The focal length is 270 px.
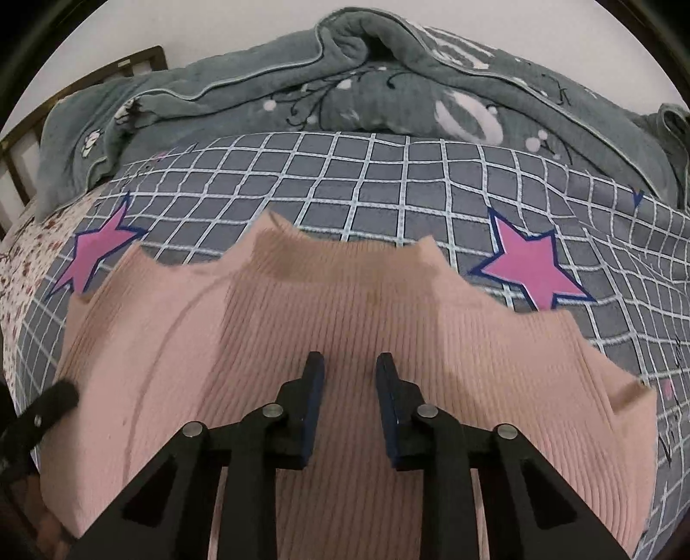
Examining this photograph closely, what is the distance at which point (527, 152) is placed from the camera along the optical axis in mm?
242

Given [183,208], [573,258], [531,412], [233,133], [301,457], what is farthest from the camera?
[233,133]

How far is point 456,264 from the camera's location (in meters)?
0.190

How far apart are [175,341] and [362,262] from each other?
4.88 inches

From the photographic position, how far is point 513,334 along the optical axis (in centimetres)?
13.6

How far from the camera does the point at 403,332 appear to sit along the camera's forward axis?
13.4 cm

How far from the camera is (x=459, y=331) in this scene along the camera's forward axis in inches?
5.33

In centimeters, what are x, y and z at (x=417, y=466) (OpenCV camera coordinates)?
(2.0, 5.2, 6.6)

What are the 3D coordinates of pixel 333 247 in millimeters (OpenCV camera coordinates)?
(-12, -33, 184)

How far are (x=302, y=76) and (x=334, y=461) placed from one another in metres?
0.413

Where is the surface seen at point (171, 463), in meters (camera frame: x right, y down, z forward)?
(-0.050, 0.047, 0.050)

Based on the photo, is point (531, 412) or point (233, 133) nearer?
point (531, 412)

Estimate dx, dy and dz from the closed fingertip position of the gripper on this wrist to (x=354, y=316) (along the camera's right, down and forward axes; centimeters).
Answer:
(0.1, -2.5, 1.1)

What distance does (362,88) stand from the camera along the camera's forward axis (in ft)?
0.858

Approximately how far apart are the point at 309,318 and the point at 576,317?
0.199m

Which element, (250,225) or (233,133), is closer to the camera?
(250,225)

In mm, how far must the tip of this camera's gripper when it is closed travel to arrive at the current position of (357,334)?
17

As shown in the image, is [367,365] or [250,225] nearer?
[367,365]

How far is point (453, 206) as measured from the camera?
218 millimetres

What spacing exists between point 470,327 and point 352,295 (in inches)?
2.73

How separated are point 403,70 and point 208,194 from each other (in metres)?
0.291

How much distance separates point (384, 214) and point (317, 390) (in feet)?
0.537

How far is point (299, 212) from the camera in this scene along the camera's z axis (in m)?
0.223

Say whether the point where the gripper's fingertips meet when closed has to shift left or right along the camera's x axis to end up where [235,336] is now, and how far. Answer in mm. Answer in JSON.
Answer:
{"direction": "left", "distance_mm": 60}

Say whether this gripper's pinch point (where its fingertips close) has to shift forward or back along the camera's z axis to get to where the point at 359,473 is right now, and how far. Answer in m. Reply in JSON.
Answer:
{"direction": "back", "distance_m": 0.042}

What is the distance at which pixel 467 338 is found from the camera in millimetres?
132

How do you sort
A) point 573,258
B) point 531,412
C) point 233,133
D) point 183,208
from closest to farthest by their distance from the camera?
point 531,412, point 573,258, point 183,208, point 233,133
